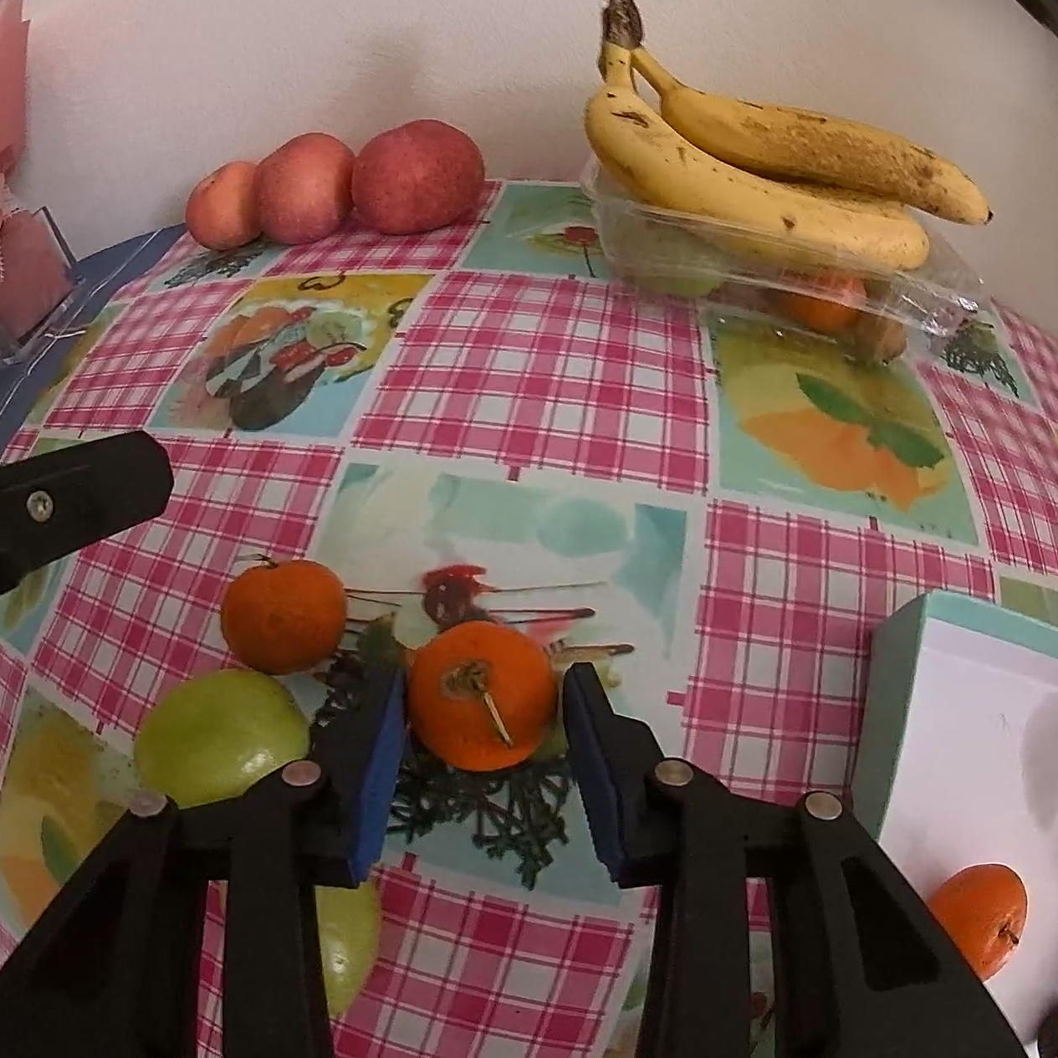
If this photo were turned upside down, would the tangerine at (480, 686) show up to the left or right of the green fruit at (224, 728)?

left

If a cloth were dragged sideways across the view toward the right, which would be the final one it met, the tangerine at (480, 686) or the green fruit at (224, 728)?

the tangerine

